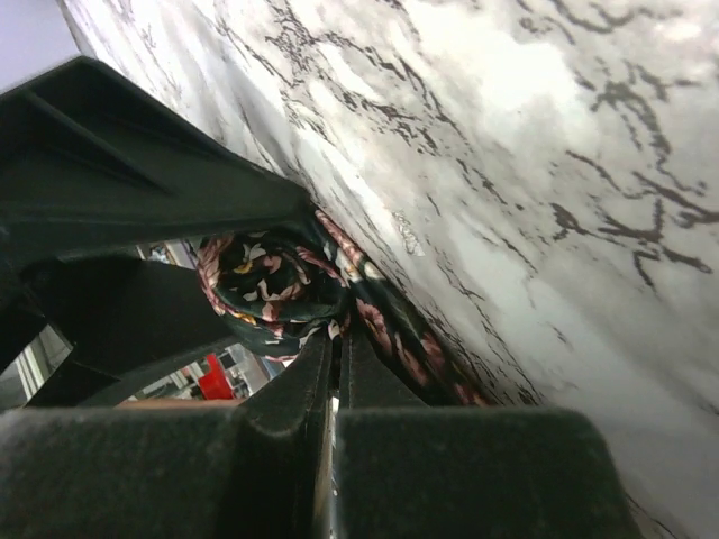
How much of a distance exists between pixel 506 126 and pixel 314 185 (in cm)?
8.0

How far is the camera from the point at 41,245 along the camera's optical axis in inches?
4.46

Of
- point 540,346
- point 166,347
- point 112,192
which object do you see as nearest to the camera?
point 540,346

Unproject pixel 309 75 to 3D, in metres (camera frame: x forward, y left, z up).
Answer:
(0.105, 0.013, 0.047)

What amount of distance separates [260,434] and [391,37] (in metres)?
0.07

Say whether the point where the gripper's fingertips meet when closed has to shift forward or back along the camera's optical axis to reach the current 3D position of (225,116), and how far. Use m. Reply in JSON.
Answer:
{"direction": "forward", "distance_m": 0.030}

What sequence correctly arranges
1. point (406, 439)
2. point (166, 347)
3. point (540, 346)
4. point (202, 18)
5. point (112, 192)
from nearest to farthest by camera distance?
1. point (406, 439)
2. point (540, 346)
3. point (112, 192)
4. point (202, 18)
5. point (166, 347)

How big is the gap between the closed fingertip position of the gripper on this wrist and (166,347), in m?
0.08

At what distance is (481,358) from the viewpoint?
0.10 metres

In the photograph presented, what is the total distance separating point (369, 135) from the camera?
0.10 metres

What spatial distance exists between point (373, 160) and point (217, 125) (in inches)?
4.94

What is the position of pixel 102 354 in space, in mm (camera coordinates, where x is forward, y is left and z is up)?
(169, 100, -32)

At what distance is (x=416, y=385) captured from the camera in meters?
0.12

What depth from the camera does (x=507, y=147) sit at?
6.5cm

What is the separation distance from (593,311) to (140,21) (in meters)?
0.26

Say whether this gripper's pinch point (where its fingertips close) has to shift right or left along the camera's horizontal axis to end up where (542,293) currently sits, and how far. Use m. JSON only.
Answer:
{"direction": "right", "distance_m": 0.036}

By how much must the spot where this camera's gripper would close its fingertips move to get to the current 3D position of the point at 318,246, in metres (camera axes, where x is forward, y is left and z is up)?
(-0.009, 0.008, 0.028)

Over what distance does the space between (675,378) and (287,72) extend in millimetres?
106

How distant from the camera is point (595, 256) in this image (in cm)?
6.1

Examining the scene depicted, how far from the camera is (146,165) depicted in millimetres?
131

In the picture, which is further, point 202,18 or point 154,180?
point 202,18

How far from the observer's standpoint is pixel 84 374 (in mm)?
164

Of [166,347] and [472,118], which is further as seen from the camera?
[166,347]

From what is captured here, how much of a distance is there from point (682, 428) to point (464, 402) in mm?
50

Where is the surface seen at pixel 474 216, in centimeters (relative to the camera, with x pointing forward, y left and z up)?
(7.8, -2.0, 1.0)

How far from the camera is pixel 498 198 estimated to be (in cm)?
7.1

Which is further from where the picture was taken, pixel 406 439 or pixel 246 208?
pixel 246 208
